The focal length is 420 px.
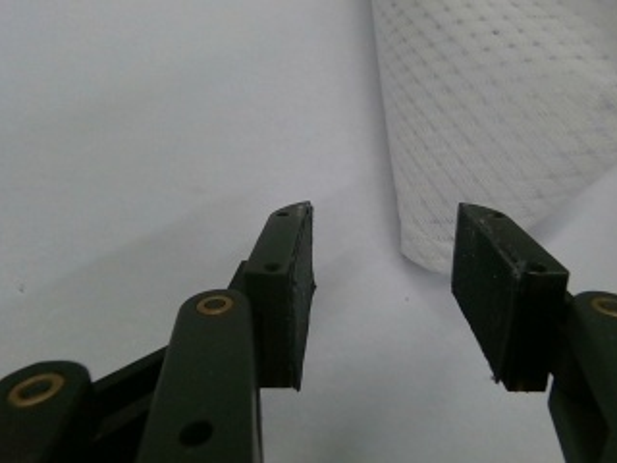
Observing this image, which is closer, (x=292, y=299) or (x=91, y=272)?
(x=292, y=299)

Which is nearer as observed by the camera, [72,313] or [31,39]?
[72,313]

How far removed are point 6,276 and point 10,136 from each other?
0.049m

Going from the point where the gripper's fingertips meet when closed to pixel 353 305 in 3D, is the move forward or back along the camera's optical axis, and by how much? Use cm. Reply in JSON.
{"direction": "forward", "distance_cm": 3.4}

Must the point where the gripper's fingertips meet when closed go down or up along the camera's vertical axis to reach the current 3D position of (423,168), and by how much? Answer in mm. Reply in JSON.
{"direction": "up", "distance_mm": 26}

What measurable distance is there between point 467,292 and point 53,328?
0.384 feet

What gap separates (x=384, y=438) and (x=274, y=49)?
15.8cm

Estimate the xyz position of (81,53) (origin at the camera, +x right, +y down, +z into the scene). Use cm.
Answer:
(-8.5, -6.7, 16.5)

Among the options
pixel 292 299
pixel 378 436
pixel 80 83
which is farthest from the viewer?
pixel 80 83

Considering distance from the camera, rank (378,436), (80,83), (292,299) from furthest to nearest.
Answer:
(80,83), (378,436), (292,299)

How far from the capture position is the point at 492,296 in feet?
0.264

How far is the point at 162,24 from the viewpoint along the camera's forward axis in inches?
6.96

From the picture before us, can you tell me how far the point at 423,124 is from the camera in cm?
16.4

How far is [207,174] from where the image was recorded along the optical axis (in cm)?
15.5

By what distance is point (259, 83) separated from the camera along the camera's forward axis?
0.571 ft

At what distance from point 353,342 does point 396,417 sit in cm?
2.7

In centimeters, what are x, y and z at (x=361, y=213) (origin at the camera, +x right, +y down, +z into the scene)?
(2.1, -0.7, 15.9)

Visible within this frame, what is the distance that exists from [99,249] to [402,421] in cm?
11.1

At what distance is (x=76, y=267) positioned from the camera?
0.445 ft

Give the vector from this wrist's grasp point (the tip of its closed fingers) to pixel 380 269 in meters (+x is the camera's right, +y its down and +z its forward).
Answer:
(0.007, 0.012, 0.040)

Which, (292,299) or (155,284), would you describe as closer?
(292,299)

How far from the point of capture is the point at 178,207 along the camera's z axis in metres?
0.148

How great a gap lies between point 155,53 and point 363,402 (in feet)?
0.500

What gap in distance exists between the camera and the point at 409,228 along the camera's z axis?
15.1 cm

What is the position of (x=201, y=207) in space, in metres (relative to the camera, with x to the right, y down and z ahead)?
(-0.037, -0.008, 0.150)

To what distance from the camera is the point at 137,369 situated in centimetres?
7.1

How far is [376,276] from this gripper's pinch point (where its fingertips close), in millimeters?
42
